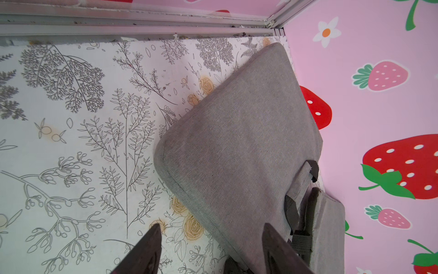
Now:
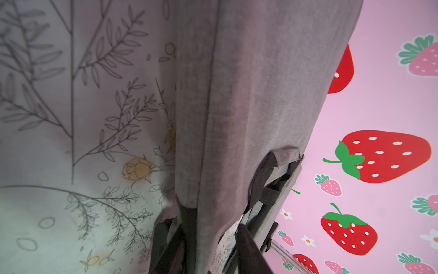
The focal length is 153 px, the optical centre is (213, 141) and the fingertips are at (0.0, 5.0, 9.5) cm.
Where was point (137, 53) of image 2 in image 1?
[148, 172]
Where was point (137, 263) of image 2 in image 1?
out of view
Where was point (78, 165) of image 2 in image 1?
[129, 228]
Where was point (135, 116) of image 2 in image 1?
[151, 198]
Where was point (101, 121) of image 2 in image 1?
[137, 204]
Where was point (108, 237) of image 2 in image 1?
out of view
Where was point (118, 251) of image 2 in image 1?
out of view
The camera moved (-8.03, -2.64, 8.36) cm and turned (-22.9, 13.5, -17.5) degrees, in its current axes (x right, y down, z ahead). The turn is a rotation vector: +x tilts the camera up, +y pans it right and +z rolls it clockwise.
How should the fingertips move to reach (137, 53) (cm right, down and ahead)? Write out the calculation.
Same point in image 1: (148, 172)
Lens distortion: small
Without the rotation = (148, 172) rotated by (22.9, -13.5, 17.5) degrees = (100, 79)
Shift in x = 100 - 137 = -37 px
Pixels from centre = 100 - 213 = -113 px
Depth = (focal length * move right - pixels from centre * move ahead) / shift = (153 * (-8.03) - (-113) * 8.36) / (-37) = (-1228.59 - (-944.68)) / (-37) = -283.91 / (-37) = 7.7 cm
Right of the camera ≈ -3.9 cm
Down from the camera ≈ -4.2 cm
From the fingertips = (right, down, depth) - fingertips = (-3.9, -4.2, 7.7) - (0.0, 5.0, 9.5) = (-3.9, -9.2, -1.8) cm
Between the fingers? no
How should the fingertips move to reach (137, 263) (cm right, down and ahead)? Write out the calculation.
Same point in image 1: out of view, so can't triangulate
Depth by eye ≈ 13.7 cm
Right of the camera ≈ -6.8 cm
Down from the camera ≈ 10.2 cm
From the fingertips = (right, down, depth) - fingertips = (-6.8, 10.2, 13.7) - (0.0, 5.0, 9.5) = (-6.8, 5.2, 4.2) cm
Between the fingers? no
